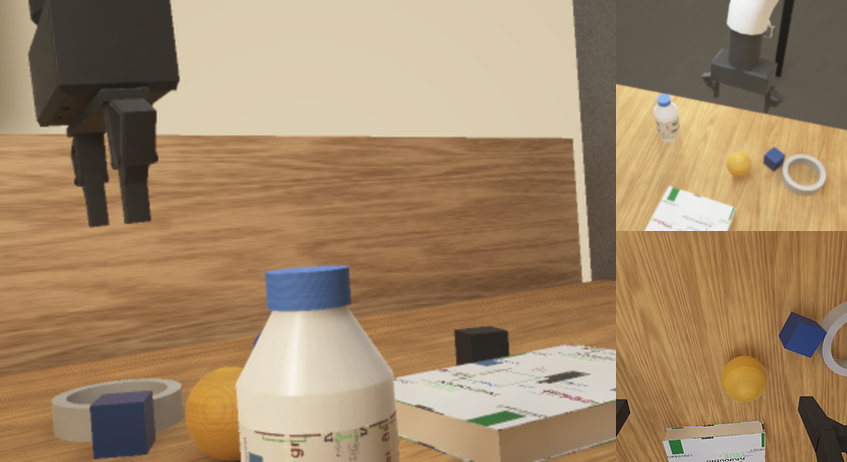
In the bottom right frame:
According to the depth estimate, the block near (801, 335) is 25cm from the camera.
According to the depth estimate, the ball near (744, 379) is 25cm from the camera.
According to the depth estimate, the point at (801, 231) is 23cm from the camera.
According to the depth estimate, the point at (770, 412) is 35cm from the camera.
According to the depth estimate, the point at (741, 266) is 25cm from the camera.
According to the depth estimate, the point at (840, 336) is 29cm from the camera.
